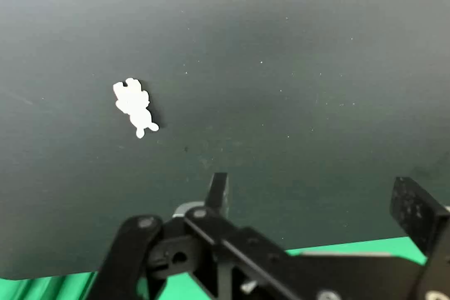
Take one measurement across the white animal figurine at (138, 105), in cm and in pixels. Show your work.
Real span ≈ 4.4 cm
Edges: (124, 112), (149, 100)
Span in pixels = √((149 − 124)² + (112 − 100)²) = 28 px
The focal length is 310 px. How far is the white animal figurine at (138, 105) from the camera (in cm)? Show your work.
Distance from the camera = focal length × real span ÷ span in pixels = 310 × 4.4 ÷ 28 = 48.7 cm
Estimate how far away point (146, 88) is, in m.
0.502
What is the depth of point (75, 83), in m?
0.489
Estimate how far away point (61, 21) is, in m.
0.437
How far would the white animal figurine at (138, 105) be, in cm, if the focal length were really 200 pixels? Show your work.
Distance from the camera = focal length × real span ÷ span in pixels = 200 × 4.4 ÷ 28 = 31.4 cm
